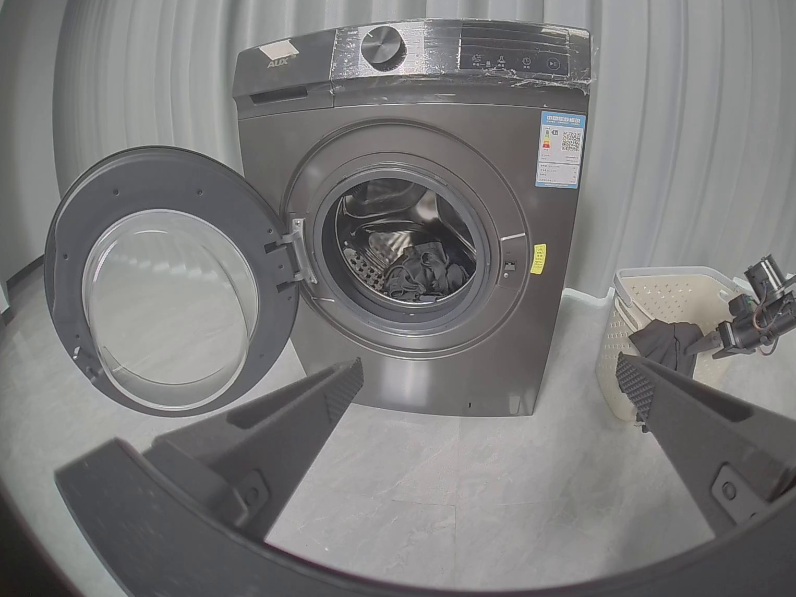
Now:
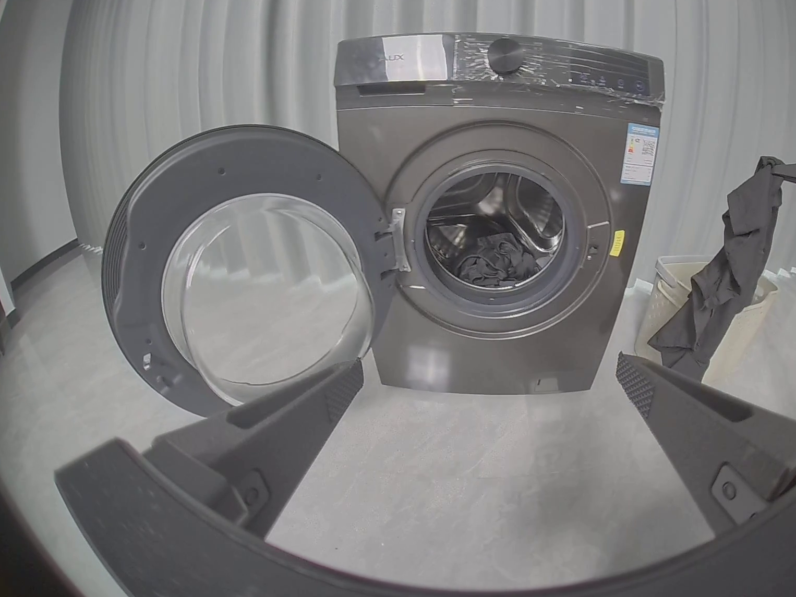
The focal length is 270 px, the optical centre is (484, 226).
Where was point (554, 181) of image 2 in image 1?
[451, 187]
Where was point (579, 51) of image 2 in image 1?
[474, 29]
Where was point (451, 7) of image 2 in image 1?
[396, 3]
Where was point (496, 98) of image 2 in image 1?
[379, 94]
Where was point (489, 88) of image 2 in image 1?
[367, 84]
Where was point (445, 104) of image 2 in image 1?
[328, 106]
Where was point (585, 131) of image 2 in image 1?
[484, 125]
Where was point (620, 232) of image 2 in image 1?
[541, 246]
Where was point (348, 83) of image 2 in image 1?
[242, 93]
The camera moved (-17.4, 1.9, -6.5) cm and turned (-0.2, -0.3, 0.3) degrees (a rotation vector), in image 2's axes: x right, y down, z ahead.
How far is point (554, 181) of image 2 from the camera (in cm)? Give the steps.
Match in image 1: (451, 187)
Lens distortion: small
With the camera's turn undone = (451, 187) rotated by (0.2, 0.3, -0.3) degrees = (452, 186)
Disparity in x = 452 − 554 = -102 px
Pixels from centre = 452 − 484 = -32 px
Depth = (focal length × move right − pixels from centre × move ahead) ÷ disparity = (270 × (-17.4) − (-32) × (-6.5)) ÷ (-102) = (-4698 − 208) ÷ (-102) = -4906 ÷ (-102) = 48.1 cm
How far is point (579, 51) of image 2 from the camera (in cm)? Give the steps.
Match in image 1: (474, 29)
Lens distortion: too large to triangulate
Depth by eye ≈ 39.3 cm
